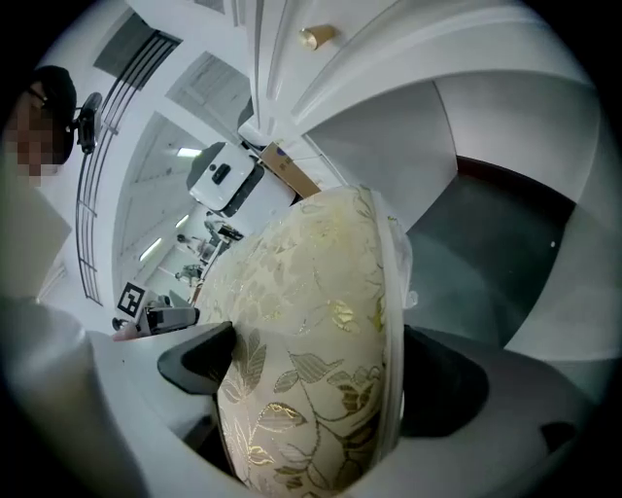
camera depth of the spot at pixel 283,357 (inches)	2.7
